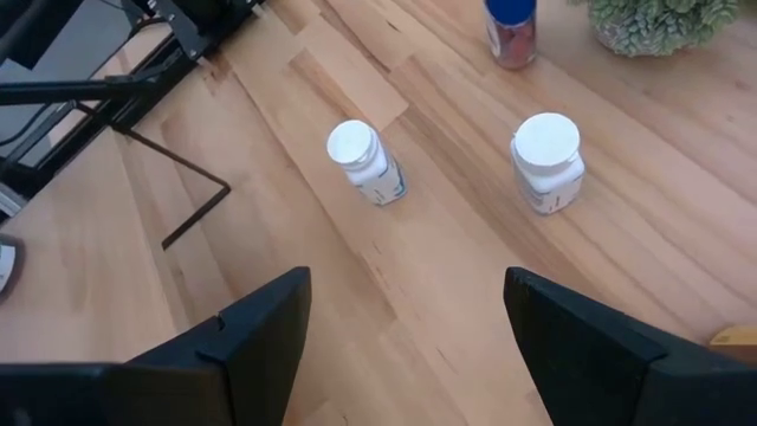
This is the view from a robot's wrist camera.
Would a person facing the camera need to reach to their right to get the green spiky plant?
no
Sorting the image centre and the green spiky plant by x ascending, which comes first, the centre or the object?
the centre
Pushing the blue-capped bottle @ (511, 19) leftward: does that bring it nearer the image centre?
yes
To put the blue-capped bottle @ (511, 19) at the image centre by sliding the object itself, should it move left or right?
left
